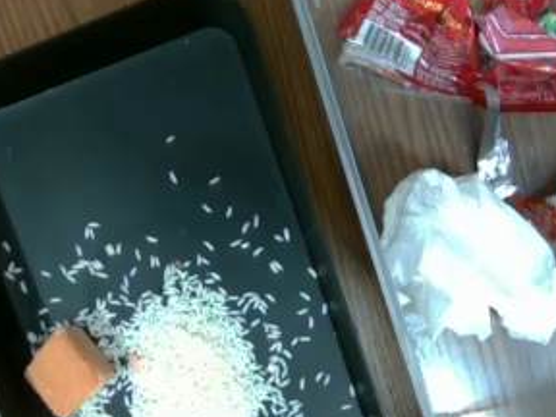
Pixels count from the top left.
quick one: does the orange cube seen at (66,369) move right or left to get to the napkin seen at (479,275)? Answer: right
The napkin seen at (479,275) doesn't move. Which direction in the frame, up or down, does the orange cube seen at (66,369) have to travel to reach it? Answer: up
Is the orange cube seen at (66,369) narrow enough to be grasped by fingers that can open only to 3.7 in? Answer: yes
